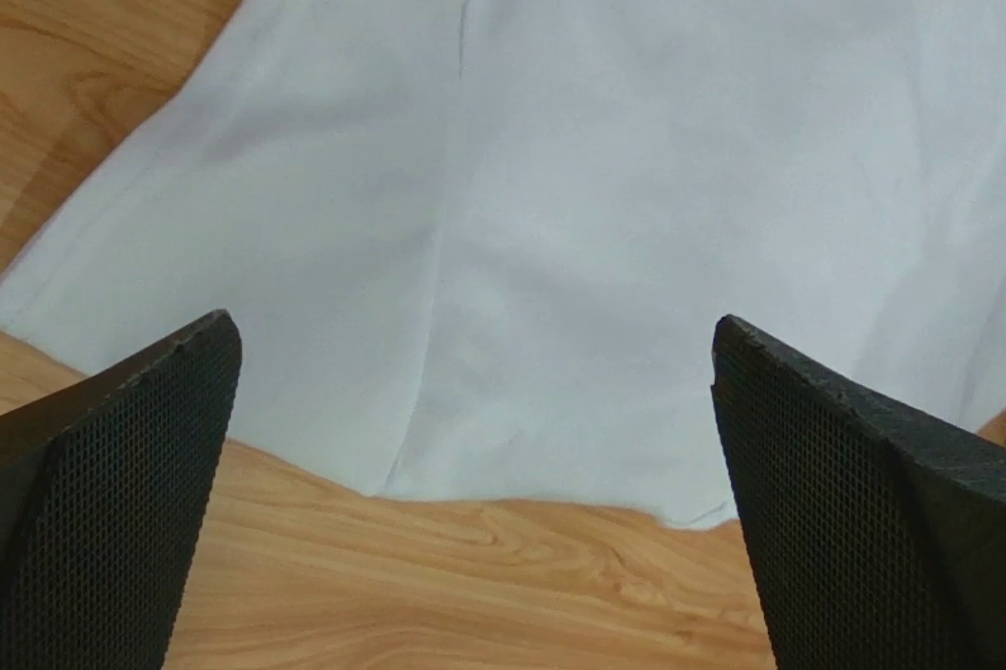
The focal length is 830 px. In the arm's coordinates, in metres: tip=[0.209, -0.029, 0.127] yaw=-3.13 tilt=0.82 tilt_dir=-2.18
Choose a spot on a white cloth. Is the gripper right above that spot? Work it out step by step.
White cloth: pixel (745, 72)
Where the gripper would land: (263, 203)
Error right in the image: about 0.211 m
Error up in the image: about 0.036 m
Image right, in the arm's axes = (cos(yaw), sin(yaw)) = (cos(-3.13), sin(-3.13)) = (-1.000, -0.012)
Image up, in the arm's axes = (-sin(yaw), cos(yaw)) = (0.012, -1.000)
Move = error right * image right + error up * image up = 0.211 * (-1.000, -0.012) + 0.036 * (0.012, -1.000) = (-0.211, -0.039) m
New position = tip + move = (0.209, -0.029) + (-0.211, -0.039) = (-0.002, -0.068) m
Distance to move = sqrt((-0.211)^2 + (-0.039)^2) = 0.215 m
Lined up (within 0.02 m)? 0.215 >= 0.02, so no
